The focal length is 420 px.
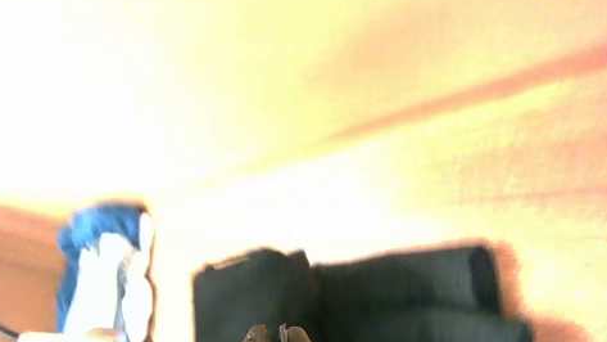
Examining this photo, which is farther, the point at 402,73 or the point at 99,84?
the point at 99,84

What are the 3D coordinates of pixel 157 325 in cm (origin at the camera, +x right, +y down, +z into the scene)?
(-21.5, 22.7, 58.9)

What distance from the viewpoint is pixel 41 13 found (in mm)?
301

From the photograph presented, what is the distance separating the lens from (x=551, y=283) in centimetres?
29.0

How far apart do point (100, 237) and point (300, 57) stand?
22.05 inches

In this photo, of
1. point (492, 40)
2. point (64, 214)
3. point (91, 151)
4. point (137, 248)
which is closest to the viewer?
point (492, 40)

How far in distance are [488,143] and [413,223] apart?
0.301 ft

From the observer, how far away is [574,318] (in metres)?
0.273

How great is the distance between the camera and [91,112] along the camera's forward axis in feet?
1.448

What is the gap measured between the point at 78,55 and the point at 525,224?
0.383 metres

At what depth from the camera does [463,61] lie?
331 mm

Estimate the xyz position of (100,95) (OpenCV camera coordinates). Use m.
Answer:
(-0.202, -0.075, 0.407)

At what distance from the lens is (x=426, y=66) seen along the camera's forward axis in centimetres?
34.0

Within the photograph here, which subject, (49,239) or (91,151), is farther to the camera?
(49,239)

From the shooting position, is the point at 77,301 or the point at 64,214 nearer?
the point at 77,301

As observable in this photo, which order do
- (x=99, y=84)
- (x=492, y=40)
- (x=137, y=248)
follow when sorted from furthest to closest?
(x=137, y=248), (x=99, y=84), (x=492, y=40)

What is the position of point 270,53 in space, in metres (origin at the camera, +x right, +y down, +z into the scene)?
(-0.027, -0.093, 0.334)

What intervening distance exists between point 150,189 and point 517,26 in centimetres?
57.2

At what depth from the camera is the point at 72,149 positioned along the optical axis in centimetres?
54.5

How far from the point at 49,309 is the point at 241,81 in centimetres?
85.4

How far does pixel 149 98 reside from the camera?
1.334 ft

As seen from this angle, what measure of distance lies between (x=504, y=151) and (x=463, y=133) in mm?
42

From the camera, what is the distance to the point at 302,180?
0.497 m
